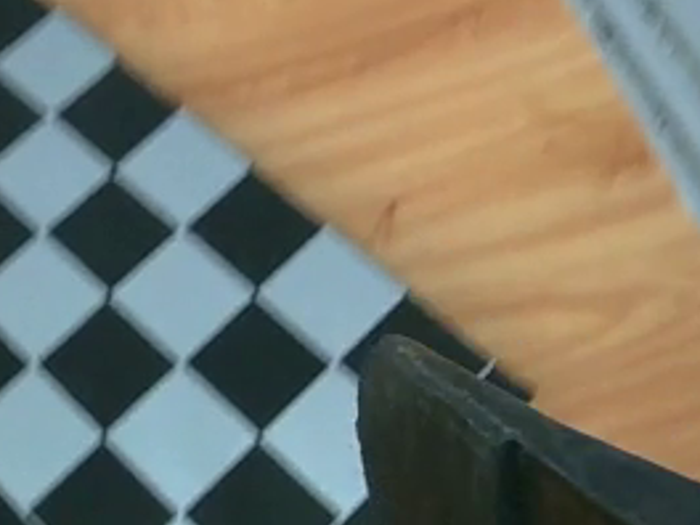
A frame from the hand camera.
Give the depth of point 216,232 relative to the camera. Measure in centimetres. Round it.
That's 40 cm.
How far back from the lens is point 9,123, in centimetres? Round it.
Roughly 42 cm.
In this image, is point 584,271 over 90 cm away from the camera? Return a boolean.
False
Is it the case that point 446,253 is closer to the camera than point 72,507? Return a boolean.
False
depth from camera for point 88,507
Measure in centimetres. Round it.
I'd estimate 36 cm.
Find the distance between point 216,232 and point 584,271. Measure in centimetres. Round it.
Roughly 14 cm.
